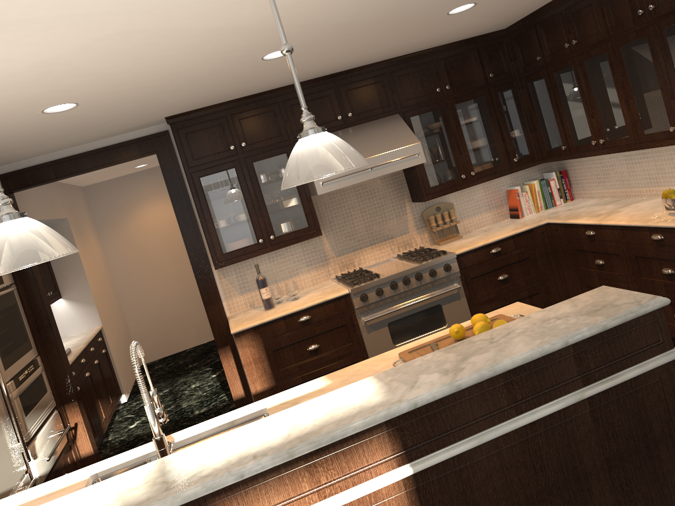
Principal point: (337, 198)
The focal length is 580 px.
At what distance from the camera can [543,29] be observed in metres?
4.72

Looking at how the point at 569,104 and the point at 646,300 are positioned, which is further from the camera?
the point at 569,104

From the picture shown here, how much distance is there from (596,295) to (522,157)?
320 cm

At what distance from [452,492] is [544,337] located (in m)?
0.57

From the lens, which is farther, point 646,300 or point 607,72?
point 607,72

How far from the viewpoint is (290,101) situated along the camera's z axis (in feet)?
15.6

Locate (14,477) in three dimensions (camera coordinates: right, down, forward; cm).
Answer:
(-188, 163, 339)

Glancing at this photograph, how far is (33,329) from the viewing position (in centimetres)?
445

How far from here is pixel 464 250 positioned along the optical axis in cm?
471

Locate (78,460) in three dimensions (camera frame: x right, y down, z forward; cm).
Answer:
(-202, 205, 455)

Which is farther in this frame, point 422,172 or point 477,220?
point 477,220

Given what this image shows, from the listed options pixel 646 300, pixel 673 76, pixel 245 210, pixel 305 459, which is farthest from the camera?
pixel 245 210

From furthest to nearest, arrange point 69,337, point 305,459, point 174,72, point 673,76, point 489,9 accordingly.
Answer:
point 69,337, point 489,9, point 673,76, point 174,72, point 305,459

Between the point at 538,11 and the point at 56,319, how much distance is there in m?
5.77

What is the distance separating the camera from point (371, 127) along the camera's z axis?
4.84m

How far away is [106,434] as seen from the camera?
566cm

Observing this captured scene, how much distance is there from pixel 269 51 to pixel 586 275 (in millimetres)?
3057

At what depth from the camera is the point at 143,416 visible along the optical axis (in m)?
5.88

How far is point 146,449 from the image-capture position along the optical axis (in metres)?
2.49

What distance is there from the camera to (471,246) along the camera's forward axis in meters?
4.74

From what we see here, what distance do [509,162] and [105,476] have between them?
3.99m

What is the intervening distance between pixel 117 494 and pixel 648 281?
358 cm

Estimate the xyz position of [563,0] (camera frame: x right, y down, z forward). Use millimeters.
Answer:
(1707, -1491, 4387)
